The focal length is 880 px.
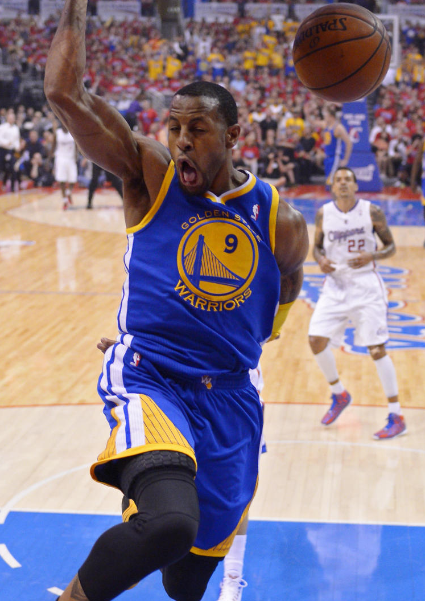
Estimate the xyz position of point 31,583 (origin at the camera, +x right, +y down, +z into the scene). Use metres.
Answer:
(-0.87, 1.35, 4.21)

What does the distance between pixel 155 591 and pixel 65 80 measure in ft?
8.46

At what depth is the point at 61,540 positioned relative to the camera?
466 centimetres

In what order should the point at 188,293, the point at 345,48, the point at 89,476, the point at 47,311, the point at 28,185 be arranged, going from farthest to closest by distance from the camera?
the point at 28,185 > the point at 47,311 > the point at 89,476 > the point at 345,48 > the point at 188,293

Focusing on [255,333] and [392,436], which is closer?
[255,333]

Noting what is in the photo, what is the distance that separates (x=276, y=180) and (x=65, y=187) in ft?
16.0

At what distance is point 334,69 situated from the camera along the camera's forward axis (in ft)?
11.6

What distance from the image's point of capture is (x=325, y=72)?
3545mm

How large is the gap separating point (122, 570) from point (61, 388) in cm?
499

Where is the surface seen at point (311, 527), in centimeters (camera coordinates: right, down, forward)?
(55, 125, 486)

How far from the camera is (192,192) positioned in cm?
291

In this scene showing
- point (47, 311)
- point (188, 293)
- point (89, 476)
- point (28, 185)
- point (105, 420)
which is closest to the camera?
point (188, 293)

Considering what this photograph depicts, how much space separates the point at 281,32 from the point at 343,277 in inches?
788

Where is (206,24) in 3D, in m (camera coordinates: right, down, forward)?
(-0.18, -8.01, 25.80)

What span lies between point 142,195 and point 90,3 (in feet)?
84.4

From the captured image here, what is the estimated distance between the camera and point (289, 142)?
820 inches

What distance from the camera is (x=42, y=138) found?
2062 centimetres

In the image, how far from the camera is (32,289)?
10.8 meters

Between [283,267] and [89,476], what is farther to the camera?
[89,476]

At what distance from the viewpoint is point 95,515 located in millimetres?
4995

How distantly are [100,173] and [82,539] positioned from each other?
51.4ft

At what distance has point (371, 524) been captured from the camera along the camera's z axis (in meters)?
4.90

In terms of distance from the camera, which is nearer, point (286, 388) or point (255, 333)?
point (255, 333)
